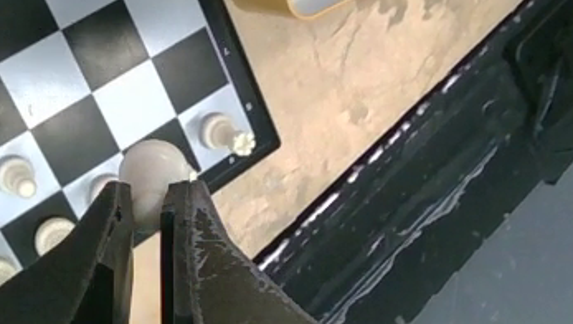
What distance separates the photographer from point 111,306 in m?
0.083

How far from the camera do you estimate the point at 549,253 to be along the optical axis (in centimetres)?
53.7

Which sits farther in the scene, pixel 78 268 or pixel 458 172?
pixel 458 172

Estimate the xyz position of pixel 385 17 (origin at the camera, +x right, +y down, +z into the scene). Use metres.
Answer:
(0.056, -0.083, 0.410)

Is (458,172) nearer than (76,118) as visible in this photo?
No

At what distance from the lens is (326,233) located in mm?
421

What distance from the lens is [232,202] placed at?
38.1cm

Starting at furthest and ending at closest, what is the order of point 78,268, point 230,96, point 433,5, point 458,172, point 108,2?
1. point 458,172
2. point 433,5
3. point 230,96
4. point 108,2
5. point 78,268

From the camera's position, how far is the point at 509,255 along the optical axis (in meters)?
0.512

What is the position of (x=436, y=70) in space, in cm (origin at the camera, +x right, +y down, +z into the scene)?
(9.0, -5.7, 44.3)

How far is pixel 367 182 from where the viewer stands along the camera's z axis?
16.88 inches

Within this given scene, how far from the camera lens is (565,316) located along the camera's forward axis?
0.565 m

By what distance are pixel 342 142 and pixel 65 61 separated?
0.585 feet

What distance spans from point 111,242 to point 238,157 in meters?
0.253

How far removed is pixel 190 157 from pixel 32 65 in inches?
3.55

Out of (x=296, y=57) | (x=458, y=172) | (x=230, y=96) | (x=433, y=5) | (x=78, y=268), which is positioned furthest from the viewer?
(x=458, y=172)

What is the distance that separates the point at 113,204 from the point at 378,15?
12.15 inches

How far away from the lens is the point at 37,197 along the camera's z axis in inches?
11.88

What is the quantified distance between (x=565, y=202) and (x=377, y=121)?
187 mm

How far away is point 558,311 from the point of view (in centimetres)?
55.9

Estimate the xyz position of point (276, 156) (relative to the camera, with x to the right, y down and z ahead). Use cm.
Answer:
(-0.7, -0.4, 39.1)

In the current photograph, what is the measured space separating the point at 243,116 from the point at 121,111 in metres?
0.066

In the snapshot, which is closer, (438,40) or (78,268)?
(78,268)
